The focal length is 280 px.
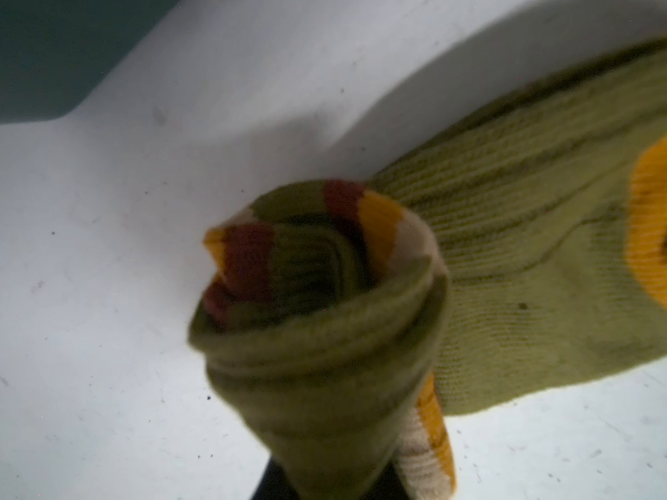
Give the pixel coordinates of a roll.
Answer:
[318, 302]

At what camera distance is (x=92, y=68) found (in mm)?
72

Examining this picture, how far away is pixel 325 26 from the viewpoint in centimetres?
6.7

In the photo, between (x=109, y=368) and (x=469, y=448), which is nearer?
(x=469, y=448)

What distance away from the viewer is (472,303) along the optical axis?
0.076m

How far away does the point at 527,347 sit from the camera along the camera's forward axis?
8.0 centimetres

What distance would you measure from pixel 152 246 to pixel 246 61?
0.226ft

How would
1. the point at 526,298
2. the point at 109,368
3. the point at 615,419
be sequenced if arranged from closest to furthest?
the point at 526,298 → the point at 615,419 → the point at 109,368

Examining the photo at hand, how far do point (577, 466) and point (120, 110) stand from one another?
0.638ft

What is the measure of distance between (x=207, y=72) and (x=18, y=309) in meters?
0.145

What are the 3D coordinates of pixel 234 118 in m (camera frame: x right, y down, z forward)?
(-0.028, -0.035, 0.079)

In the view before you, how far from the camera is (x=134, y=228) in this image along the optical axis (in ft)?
0.328

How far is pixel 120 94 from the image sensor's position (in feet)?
0.270

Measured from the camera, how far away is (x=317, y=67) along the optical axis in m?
0.070

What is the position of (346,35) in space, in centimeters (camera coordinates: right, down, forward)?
(0.3, -4.9, 6.7)

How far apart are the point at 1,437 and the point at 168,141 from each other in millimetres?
244

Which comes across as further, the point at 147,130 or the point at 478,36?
the point at 147,130

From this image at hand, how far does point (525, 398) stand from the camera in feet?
0.328
